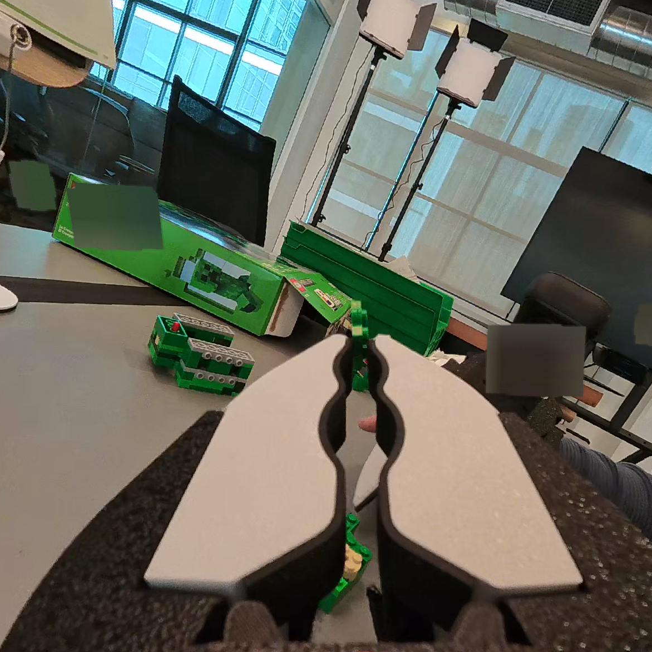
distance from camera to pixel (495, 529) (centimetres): 6.6
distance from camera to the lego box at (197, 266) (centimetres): 52.2
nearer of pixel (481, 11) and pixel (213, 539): pixel (213, 539)
